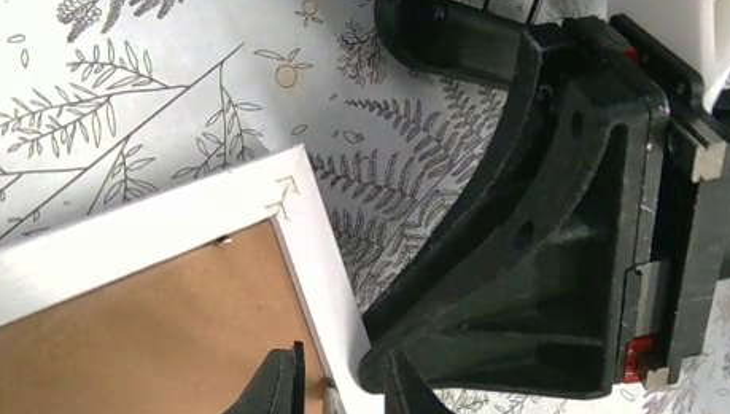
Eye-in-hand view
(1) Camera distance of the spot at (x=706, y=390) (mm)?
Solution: about 385 mm
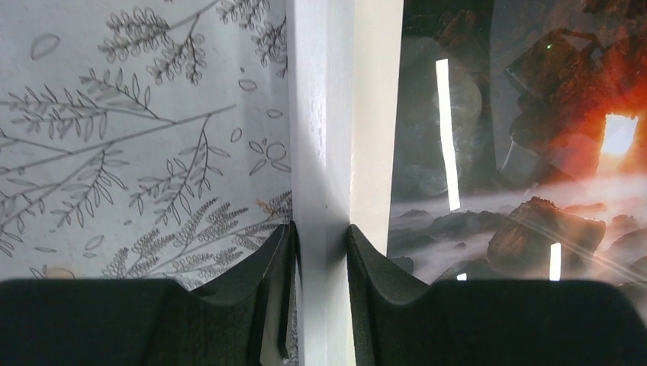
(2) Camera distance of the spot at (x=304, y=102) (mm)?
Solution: about 130 mm
